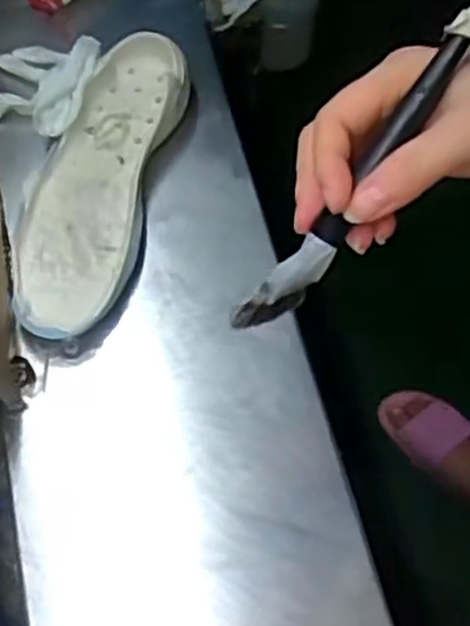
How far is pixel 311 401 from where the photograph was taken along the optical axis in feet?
2.071

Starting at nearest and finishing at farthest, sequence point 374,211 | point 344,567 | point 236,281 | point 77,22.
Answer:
1. point 374,211
2. point 344,567
3. point 236,281
4. point 77,22

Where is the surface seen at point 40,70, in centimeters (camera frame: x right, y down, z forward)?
(-17.9, -22.5, 73.4)

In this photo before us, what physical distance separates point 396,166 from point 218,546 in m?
0.330

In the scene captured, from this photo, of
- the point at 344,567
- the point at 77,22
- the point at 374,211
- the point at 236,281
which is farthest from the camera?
the point at 77,22

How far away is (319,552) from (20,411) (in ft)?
0.781

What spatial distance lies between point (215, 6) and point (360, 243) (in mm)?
534

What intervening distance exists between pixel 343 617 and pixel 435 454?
813 mm

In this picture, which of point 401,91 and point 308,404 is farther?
point 308,404

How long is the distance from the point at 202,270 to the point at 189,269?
0.011 metres

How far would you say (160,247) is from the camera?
68.0 cm

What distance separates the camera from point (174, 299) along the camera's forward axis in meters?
0.657

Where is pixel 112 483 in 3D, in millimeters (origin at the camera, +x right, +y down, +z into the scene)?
(-90, 123, 594)

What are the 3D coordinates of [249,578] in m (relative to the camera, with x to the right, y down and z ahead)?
(0.008, 0.180, 0.575)

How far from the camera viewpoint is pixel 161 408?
0.619 metres

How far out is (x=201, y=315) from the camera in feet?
2.141

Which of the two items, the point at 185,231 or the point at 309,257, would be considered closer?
the point at 309,257

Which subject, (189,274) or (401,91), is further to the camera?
(189,274)

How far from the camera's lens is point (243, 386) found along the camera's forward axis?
24.53 inches

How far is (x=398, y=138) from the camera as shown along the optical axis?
1.167 feet

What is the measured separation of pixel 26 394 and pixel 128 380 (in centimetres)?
7.9

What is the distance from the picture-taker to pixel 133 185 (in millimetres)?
669

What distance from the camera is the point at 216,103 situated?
743 mm
